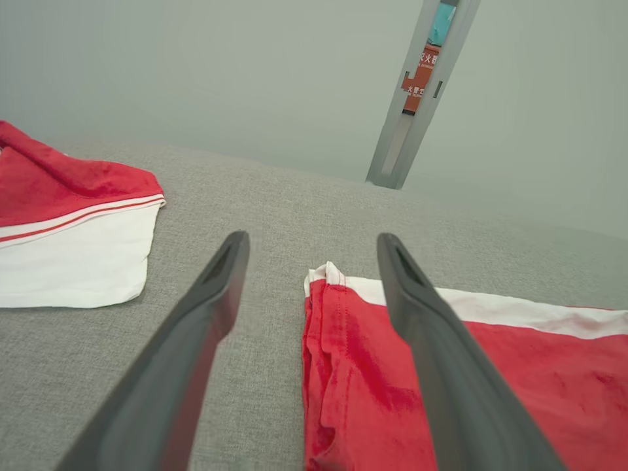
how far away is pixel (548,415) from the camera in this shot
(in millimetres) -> 201
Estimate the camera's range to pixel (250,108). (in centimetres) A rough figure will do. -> 69
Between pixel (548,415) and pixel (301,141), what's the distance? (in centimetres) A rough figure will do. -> 66
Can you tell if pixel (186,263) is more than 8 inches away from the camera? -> yes
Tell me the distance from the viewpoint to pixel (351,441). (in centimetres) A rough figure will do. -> 18
